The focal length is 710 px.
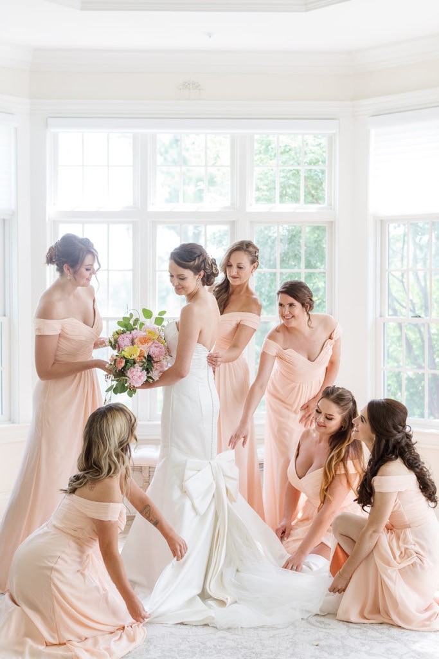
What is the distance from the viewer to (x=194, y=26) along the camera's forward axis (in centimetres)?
479

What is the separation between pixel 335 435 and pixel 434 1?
107 inches

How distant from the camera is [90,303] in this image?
13.2ft

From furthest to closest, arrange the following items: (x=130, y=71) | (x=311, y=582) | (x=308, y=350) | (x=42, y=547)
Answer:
(x=130, y=71) → (x=308, y=350) → (x=311, y=582) → (x=42, y=547)

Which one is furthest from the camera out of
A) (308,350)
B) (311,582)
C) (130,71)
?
(130,71)

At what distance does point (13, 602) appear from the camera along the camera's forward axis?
2932 millimetres

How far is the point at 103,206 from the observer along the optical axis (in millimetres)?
5641

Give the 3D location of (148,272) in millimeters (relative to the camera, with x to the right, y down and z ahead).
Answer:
(-563, -449, 5617)

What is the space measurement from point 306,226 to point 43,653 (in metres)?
3.85

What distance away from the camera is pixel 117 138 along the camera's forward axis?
566 centimetres

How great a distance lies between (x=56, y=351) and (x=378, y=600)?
2.06 meters

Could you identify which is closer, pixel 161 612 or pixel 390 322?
pixel 161 612

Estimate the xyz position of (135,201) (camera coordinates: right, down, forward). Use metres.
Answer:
(-0.67, -1.02, 5.66)

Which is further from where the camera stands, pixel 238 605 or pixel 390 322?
pixel 390 322

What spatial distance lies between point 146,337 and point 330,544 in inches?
61.5

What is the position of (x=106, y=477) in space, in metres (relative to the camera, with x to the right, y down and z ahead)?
(-0.47, 0.62, 2.96)

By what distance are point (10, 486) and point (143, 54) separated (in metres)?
3.36

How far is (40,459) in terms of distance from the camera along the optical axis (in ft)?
12.6

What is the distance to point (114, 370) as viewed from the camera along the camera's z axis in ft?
11.7

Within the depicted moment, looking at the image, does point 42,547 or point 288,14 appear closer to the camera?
point 42,547

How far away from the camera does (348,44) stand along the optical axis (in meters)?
5.22

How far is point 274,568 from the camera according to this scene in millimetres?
3600

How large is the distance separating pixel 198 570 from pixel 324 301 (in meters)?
2.84
